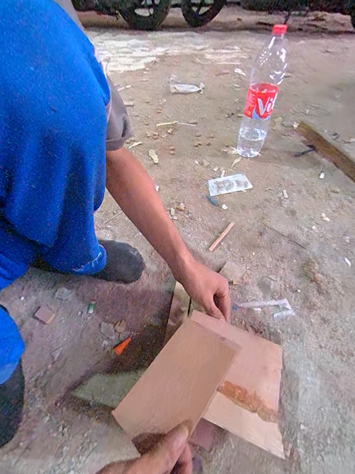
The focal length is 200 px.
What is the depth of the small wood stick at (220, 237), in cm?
52.6
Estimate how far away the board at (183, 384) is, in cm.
28.6
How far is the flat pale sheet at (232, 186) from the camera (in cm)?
64.4
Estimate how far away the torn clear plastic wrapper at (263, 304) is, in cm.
42.4
